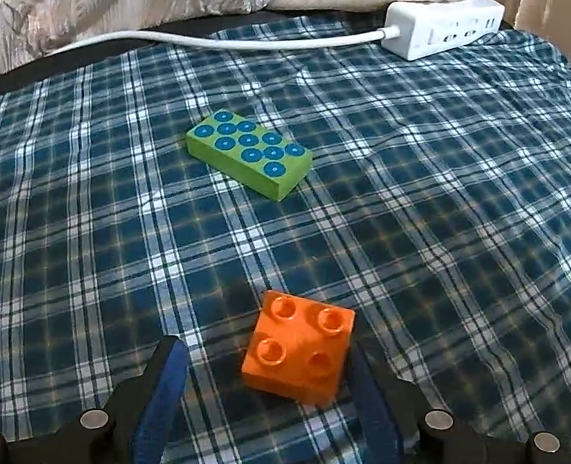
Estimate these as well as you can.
Please tell me the depth of the white power strip located at <445, 27> as seen from the camera.
Answer: about 28.4 cm
Check whether the distance from the camera to the orange brick located at <300, 355> is below 8 cm.
Answer: no
Nearer to camera: the point at <524, 326>, or the point at <390, 445>?
Answer: the point at <390, 445>
Taking 17 cm as the threshold, is the point at <240, 94> beyond it from the camera?
Answer: yes
What's the range from the camera to the point at <467, 144>?
Answer: about 22.1 cm
Let me know how far beyond the point at <90, 403> the point at <343, 235> sits along the viewing direction.
Answer: about 5.3 cm
